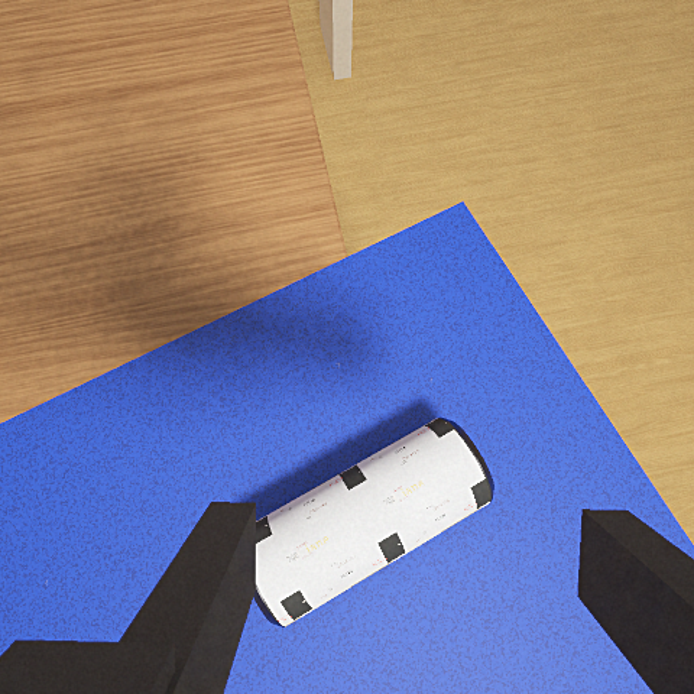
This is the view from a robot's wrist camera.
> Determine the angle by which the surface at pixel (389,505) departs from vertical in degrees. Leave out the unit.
89
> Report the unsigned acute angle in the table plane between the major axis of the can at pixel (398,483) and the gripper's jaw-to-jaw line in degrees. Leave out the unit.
30
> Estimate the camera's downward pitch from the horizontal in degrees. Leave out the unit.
73
